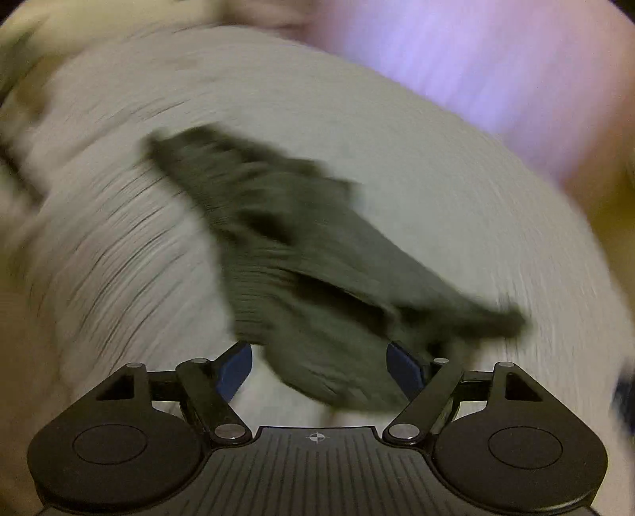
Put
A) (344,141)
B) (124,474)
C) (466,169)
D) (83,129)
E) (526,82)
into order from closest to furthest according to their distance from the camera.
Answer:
(124,474) < (83,129) < (344,141) < (466,169) < (526,82)

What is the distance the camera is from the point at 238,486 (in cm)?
4.1

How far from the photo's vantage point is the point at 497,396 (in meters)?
0.064

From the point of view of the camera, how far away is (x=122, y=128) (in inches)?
10.38

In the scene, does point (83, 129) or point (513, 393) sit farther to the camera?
point (83, 129)

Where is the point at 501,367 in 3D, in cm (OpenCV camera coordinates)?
(6.5, 3.2, 8.0)

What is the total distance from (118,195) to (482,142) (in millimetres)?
950

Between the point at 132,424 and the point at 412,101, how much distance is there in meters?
0.942

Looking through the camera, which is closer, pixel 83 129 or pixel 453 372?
pixel 453 372

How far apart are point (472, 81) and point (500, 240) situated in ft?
4.089

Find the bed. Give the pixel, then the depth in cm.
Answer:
[456,237], 32.7 cm

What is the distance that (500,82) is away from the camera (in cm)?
98.9

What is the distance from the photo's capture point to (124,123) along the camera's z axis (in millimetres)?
270

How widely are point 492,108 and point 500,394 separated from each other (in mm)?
1622

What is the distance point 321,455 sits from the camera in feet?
0.166

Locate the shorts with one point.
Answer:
(301, 254)

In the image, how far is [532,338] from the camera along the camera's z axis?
267 millimetres

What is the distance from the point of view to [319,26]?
44.16 inches

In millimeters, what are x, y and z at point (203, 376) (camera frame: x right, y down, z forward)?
(-33, 32, 84)
